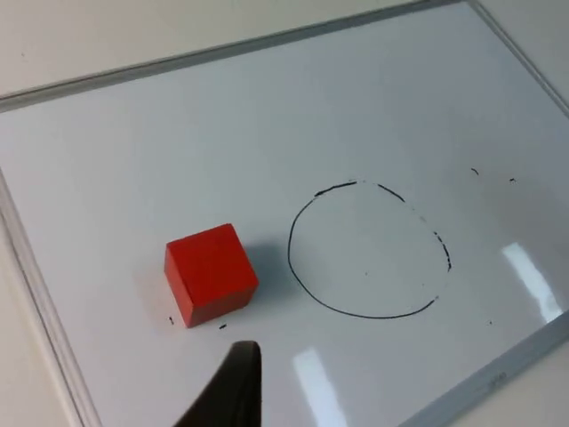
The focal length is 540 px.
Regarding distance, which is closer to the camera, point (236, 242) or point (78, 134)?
point (236, 242)

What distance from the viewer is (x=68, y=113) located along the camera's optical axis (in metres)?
0.47

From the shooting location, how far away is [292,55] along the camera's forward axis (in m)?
0.57

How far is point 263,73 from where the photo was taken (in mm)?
552

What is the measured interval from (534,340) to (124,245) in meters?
0.35

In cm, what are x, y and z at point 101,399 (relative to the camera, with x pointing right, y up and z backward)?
(-12.4, -11.8, -36.6)

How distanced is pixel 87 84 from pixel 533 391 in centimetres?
46.7

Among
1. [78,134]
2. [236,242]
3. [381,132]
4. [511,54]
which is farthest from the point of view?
[511,54]

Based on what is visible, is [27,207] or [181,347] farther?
[27,207]

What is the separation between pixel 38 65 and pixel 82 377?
29.3cm

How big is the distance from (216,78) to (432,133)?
0.743 feet

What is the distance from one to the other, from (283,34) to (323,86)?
0.08m

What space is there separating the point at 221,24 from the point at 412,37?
0.22 metres

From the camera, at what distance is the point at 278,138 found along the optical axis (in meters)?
0.51

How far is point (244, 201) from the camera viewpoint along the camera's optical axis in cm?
46.8

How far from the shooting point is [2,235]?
0.41 meters

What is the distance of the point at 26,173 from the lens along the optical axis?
1.431 ft

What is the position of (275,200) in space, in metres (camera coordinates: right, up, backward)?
(-0.011, 0.020, -0.475)

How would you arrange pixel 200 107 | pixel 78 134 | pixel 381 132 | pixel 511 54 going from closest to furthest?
pixel 78 134 → pixel 200 107 → pixel 381 132 → pixel 511 54

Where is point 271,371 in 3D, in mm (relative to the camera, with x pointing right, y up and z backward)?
(-12, -109, -402)

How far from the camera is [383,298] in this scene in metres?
0.45

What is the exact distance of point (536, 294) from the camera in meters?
0.50

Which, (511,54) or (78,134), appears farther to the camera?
(511,54)
